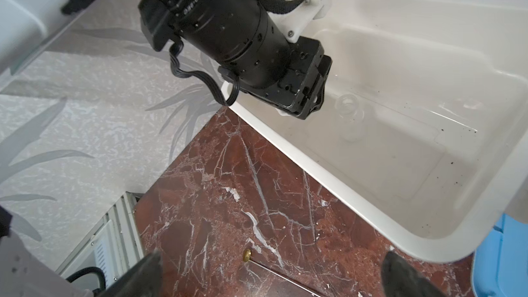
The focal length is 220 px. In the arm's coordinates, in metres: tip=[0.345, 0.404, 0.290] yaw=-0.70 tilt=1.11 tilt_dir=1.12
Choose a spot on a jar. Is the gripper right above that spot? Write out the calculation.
Jar: at (351, 118)
Going straight down, the gripper lands at: (355, 279)
Gap right in the picture: about 0.046 m
Gap up in the picture: about 0.239 m
Picture right, in the arm's axes = (cos(yaw), sin(yaw)) = (cos(-0.70), sin(-0.70)) = (0.765, -0.644)
Picture up, in the arm's axes = (-sin(yaw), cos(yaw)) = (0.644, 0.765)
Move = gap right * picture right + gap up * picture up = 0.046 * (0.765, -0.644) + 0.239 * (0.644, 0.765) = (0.189, 0.153) m
Goal = tip + move = (0.345, 0.404) + (0.189, 0.153) = (0.534, 0.557) m
Distance to move = sqrt(0.189^2 + 0.153^2) = 0.243 m
Lined up (within 0.02 m)? 0.243 >= 0.02, so no
